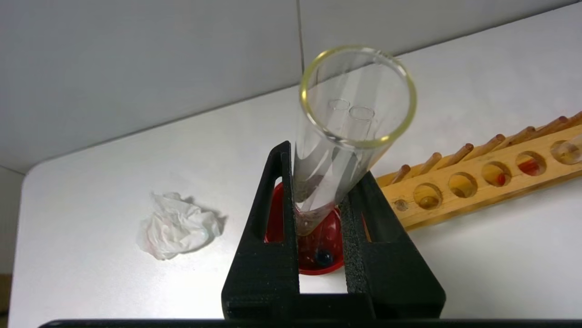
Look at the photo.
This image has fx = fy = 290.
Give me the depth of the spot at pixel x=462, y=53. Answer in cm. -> Its depth is about 39 cm.
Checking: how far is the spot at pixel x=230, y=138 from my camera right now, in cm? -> Roughly 38 cm.
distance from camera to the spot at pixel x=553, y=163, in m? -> It's about 0.23 m away.
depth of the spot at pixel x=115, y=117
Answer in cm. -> It's 36 cm away.
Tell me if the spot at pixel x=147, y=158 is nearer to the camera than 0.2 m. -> Nope
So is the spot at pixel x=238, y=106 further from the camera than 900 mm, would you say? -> Nope
